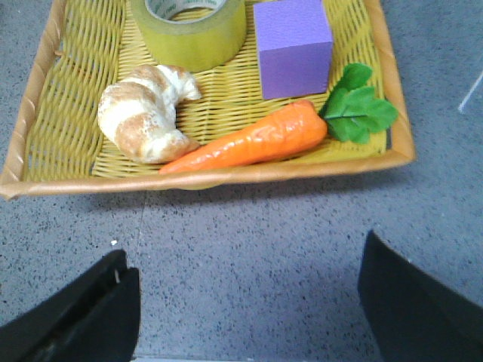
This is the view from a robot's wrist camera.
<question>Suppose the croissant gets bumped leftward in the photo. Does that move it toward the centre?</question>
<answer>no</answer>
<question>To separate the tape from the gripper, is it good advice to move the tape toward the camera image's left?</question>
<answer>yes</answer>
<question>Which side edge, right or left, could the croissant reach only after the longer sideways trip?</question>
<answer>right</answer>
<question>Sorting the tape and the purple block located at (292, 29) by pixel x in ascending order, which comes first, the purple block located at (292, 29) or the tape?</question>
<answer>the tape</answer>
<question>If each object's y is its pixel distance from the top edge of the image, which is nearer zero, the croissant or the purple block located at (292, 29)?</question>
<answer>the purple block</answer>
<question>In pixel coordinates with the origin at the top-left and y increasing downward, which has the larger y value: the tape or the croissant?</question>
<answer>the croissant</answer>
